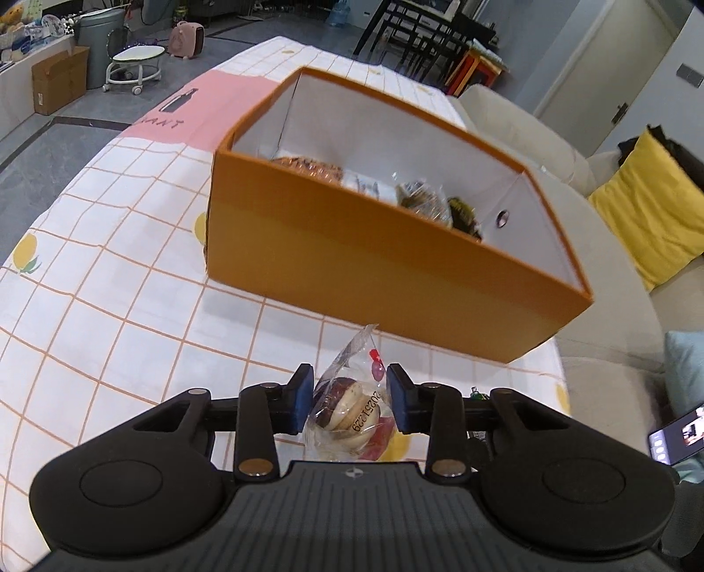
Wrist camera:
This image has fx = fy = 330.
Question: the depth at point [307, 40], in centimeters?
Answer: Around 239.7 cm.

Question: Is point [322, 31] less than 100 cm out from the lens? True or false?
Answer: False.

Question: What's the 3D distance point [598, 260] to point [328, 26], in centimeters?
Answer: Around 439.7 cm.

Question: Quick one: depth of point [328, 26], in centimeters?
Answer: Around 321.2 cm.

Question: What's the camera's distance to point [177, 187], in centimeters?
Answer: Around 27.6 cm.

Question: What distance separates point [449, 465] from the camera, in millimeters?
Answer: Around 61 mm.

